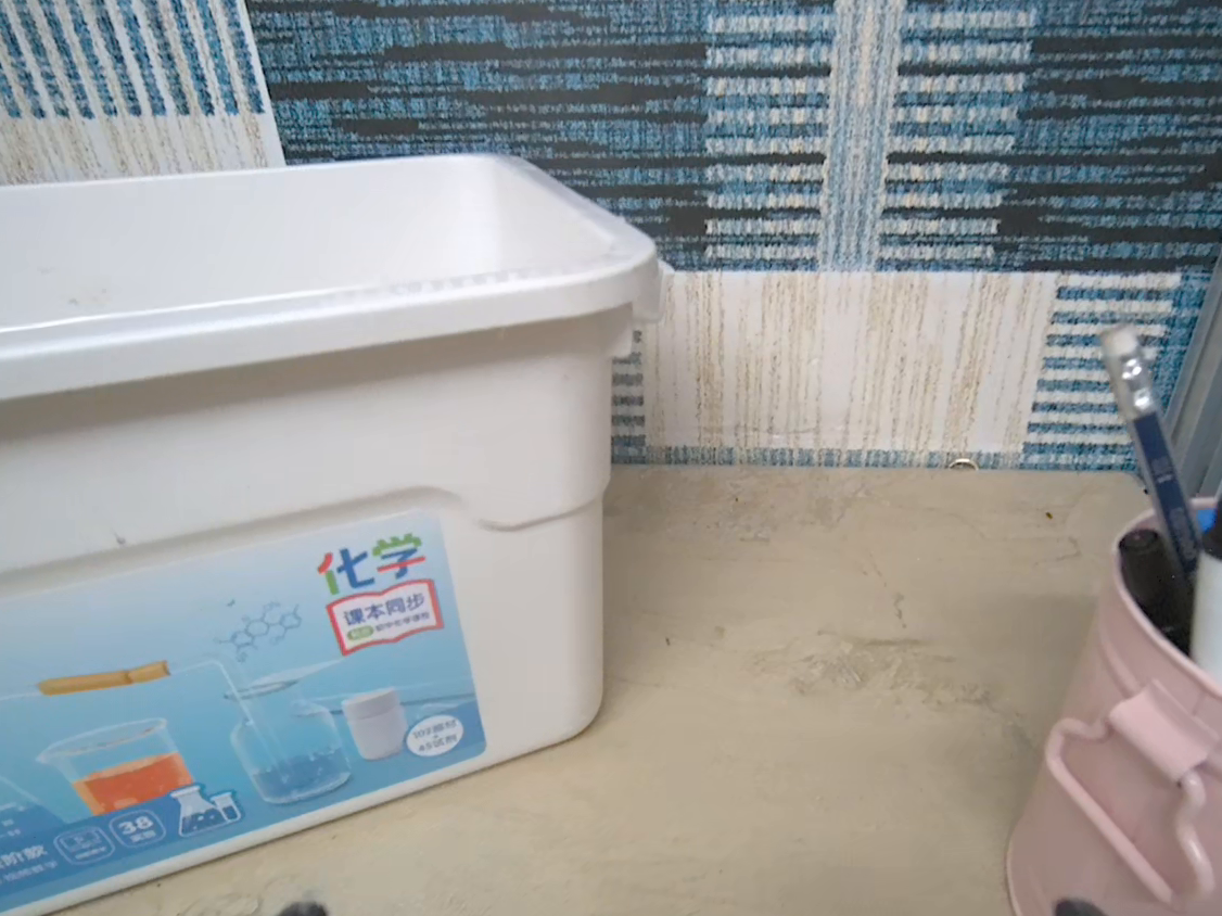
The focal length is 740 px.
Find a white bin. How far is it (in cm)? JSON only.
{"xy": [126, 470], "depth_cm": 16.6}
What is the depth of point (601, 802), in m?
0.265
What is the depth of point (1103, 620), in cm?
18.0
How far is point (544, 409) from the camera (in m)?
0.200
